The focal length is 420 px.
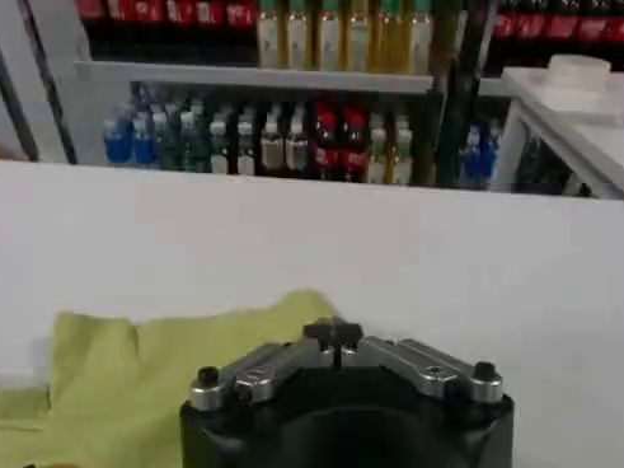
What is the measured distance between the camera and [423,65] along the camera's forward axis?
102.1cm

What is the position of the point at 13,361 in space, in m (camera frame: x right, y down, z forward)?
(-0.158, 0.067, 0.223)

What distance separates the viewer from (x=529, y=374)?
22.2cm

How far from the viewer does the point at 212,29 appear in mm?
1024

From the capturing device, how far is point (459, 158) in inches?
41.60

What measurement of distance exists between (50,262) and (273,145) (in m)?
0.89

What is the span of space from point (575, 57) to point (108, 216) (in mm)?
854

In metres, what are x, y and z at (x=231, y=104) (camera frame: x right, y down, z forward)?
(-0.239, -0.385, 1.271)

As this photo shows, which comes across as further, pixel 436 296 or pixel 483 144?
pixel 483 144

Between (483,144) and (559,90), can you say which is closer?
(559,90)

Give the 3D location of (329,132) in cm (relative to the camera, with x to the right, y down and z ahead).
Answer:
(4.7, -26.4, 110.9)

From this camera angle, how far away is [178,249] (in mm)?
307

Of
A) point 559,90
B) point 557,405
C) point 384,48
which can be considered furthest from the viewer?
point 384,48

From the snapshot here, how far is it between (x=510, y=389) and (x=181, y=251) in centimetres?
22.8

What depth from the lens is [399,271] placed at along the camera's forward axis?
293mm

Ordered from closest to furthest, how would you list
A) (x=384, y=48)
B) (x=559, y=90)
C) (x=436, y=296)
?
(x=436, y=296) < (x=559, y=90) < (x=384, y=48)

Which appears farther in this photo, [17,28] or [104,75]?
[17,28]

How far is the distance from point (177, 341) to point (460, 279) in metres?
0.19

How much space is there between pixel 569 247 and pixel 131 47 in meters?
1.10

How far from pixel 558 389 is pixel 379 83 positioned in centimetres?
92.7

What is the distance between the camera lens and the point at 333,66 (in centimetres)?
103.8

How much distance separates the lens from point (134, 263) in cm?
29.4

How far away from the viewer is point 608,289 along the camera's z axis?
0.28 metres
